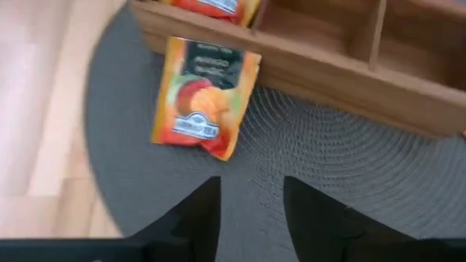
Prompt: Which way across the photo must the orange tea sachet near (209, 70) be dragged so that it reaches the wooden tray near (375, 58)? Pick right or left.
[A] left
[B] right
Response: B

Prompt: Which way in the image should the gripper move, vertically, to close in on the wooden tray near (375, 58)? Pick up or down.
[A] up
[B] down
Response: A

